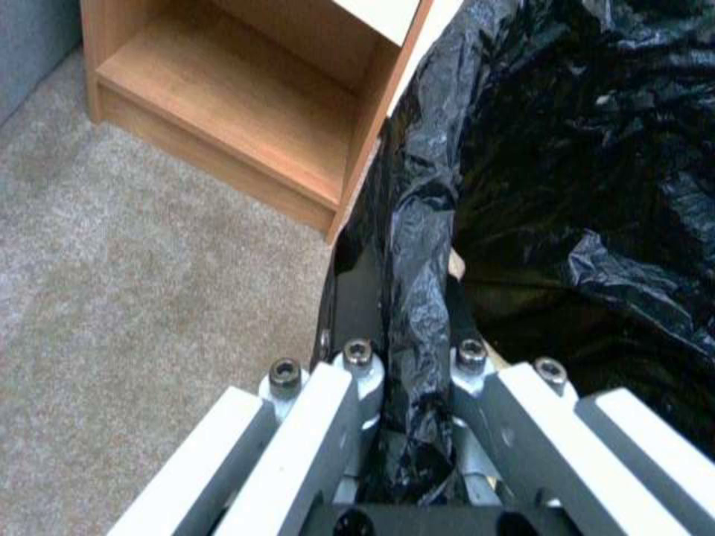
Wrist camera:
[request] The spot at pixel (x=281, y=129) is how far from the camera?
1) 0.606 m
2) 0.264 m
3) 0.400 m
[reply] 1) 0.606 m
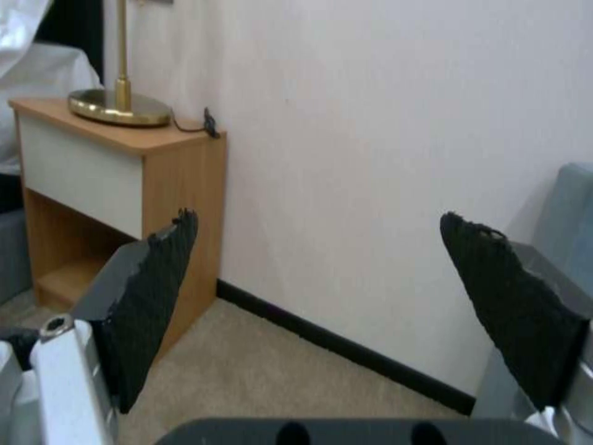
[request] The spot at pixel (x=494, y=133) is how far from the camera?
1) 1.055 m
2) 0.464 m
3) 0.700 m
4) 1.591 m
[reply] 3) 0.700 m
